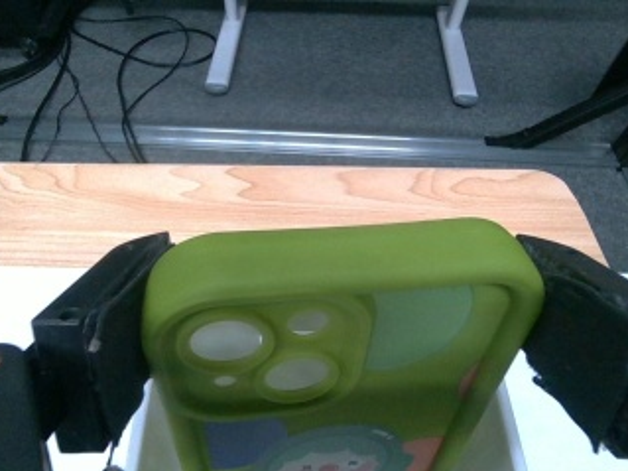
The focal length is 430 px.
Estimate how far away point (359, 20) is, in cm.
152.0
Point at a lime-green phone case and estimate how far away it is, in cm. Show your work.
Pixel: (333, 336)
Edge pixels: (149, 360), (523, 341)
Span in pixels = √((523 − 149)² + (360 − 341)²) = 374 px
Real span ≈ 7.0 cm
Distance = focal length × real span / span in pixels = 430 × 7.0 / 374 = 8.0 cm
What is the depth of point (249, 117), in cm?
126.0
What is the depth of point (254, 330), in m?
0.074
